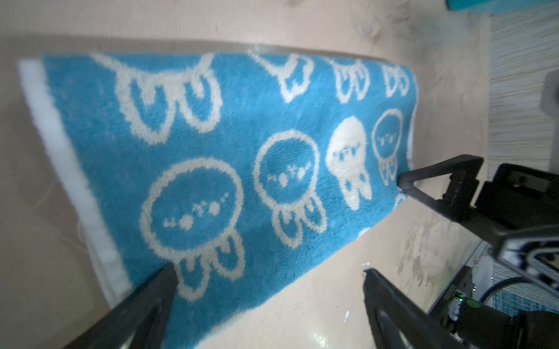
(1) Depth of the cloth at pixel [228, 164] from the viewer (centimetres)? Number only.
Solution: 10.6
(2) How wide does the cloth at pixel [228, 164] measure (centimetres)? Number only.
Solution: 13.5
